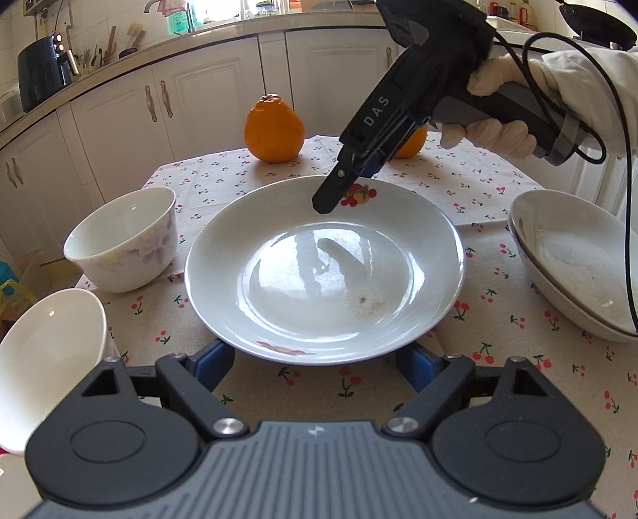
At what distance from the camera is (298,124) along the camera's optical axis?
359 mm

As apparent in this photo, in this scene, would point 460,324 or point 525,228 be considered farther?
point 525,228

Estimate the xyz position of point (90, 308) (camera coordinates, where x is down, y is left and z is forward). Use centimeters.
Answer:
(2.3, 13.0, 13.4)

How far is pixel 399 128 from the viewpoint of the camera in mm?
189

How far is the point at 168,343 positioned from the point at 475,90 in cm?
27.1

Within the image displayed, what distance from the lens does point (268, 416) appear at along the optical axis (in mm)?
138

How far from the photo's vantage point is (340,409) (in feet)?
0.455

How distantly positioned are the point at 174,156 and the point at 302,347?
1.062 m

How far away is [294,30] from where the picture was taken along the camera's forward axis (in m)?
0.735

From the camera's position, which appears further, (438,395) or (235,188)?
(235,188)

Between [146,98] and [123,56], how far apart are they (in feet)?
1.876

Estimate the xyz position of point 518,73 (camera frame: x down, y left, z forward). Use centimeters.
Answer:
(-14.0, -14.6, 14.1)

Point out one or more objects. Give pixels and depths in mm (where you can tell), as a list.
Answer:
- tilted bowl [48, 360]
- wide plate [323, 270]: 194 mm

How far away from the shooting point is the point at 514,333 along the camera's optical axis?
0.158 metres

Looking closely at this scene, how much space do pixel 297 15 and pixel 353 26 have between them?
196mm

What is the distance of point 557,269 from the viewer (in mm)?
184

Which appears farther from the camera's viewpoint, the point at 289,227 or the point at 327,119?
the point at 327,119

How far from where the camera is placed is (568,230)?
0.215m
